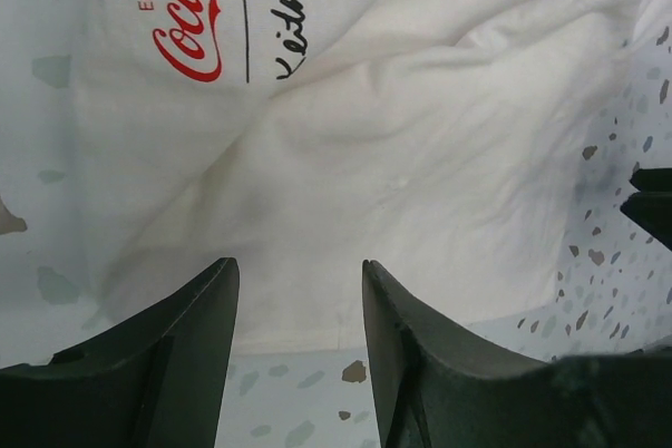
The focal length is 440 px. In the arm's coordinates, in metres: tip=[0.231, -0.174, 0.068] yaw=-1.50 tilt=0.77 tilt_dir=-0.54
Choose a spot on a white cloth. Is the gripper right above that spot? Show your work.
White cloth: pixel (418, 148)
Spot straight below the gripper: (239, 222)
Gap right in the image ≈ 0.104 m
Gap up in the image ≈ 0.028 m
Image right, in the arm's axes = (cos(yaw), sin(yaw)) = (cos(-1.50), sin(-1.50)) = (0.071, -0.997)
Image up, in the arm's axes = (-sin(yaw), cos(yaw)) = (0.997, 0.071)
Move = gap right × image right + gap up × image up = 0.104 × (0.071, -0.997) + 0.028 × (0.997, 0.071) = (0.035, -0.102) m
Goal = tip + move = (0.231, -0.174) + (0.035, -0.102) = (0.266, -0.276) m
Length of the move = √(0.035² + (-0.102)²) = 0.108 m
Lined up (within 0.02 m)? 0.108 ≥ 0.02, so no
